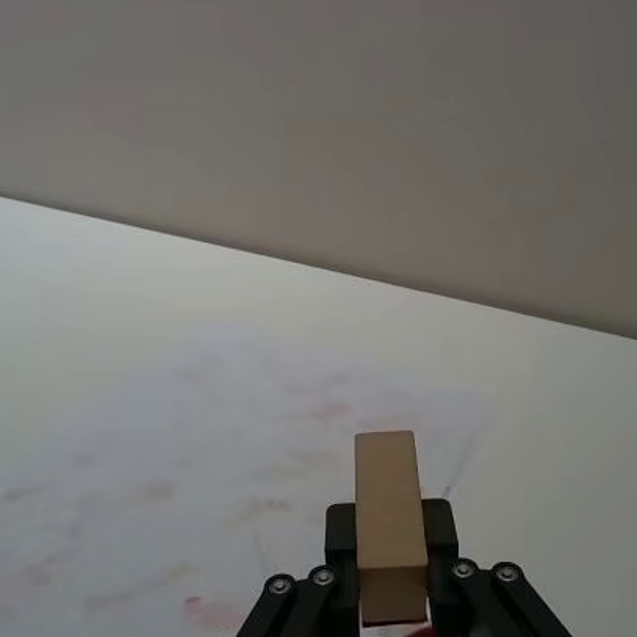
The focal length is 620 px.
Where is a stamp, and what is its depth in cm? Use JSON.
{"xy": [390, 511], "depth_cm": 16.7}
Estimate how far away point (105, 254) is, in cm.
49.9
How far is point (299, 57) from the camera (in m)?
0.417
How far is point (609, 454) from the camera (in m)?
0.330
